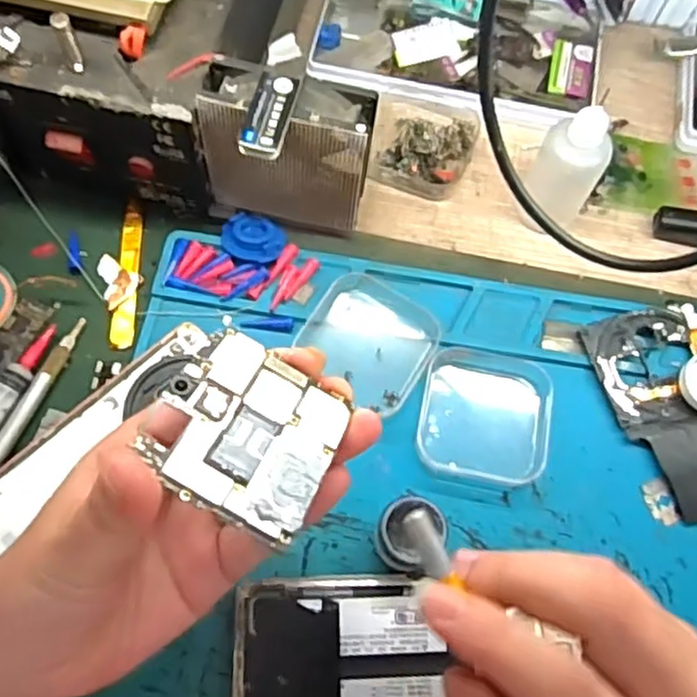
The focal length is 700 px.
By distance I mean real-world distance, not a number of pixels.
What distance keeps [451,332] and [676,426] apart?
122 mm

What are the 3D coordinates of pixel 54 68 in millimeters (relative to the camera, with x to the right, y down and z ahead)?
(-134, -128, 320)

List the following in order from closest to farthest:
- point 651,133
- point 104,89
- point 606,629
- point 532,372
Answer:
1. point 606,629
2. point 104,89
3. point 532,372
4. point 651,133

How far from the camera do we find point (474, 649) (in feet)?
0.64

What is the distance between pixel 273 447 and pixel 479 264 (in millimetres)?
210

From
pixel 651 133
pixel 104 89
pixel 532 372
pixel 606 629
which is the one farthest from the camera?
pixel 651 133

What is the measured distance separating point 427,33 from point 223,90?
181 mm

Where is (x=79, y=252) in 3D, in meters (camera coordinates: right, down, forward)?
(-0.146, -0.052, 0.379)

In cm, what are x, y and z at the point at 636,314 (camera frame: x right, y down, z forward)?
(15.3, -1.8, 37.3)

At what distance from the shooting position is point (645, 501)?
342 millimetres

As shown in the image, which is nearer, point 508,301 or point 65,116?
point 65,116

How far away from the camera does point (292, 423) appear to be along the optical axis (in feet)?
0.77

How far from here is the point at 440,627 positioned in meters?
0.20

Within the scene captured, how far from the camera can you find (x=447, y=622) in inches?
7.76

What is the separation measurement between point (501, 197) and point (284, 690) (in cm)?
28.5

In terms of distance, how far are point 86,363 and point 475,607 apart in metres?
0.24

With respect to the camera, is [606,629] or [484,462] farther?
[484,462]

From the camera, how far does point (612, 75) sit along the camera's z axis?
1.490 feet

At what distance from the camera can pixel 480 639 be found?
0.19 meters

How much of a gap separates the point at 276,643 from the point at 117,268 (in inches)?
8.25

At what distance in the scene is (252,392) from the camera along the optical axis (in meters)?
0.24

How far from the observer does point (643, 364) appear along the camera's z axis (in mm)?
363

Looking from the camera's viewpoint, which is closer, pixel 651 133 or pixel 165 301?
pixel 165 301
